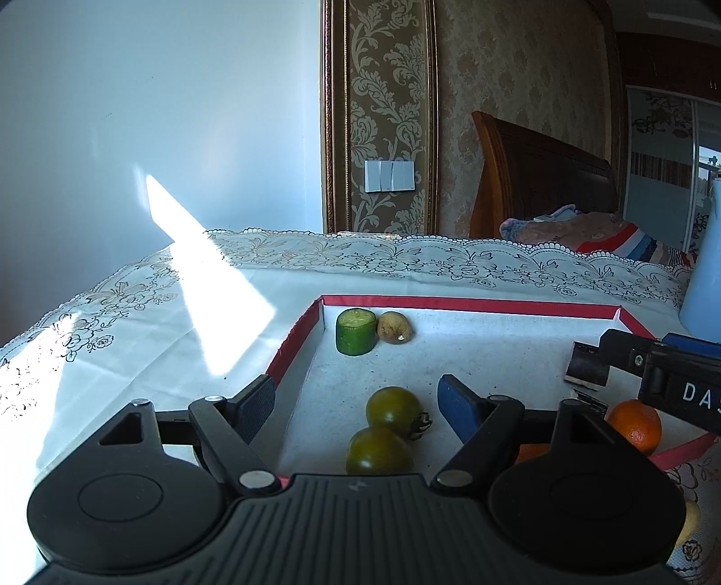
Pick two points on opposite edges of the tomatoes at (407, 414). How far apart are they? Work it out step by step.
Physical size ~ 3.9 cm
Edge pixels: (367, 400), (431, 422)
Size in pixels = sqrt((431 - 367)**2 + (422 - 400)**2) = 68 px
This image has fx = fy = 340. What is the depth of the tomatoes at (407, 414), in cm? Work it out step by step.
Distance from the camera = focal length * physical size / size in pixels = 340 * 3.9 / 68 = 19.5 cm
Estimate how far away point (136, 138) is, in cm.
60.2
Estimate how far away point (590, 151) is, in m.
1.745
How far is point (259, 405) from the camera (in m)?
0.124
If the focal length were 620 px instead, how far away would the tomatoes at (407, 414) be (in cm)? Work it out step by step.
Distance from the camera = focal length * physical size / size in pixels = 620 * 3.9 / 68 = 35.6 cm
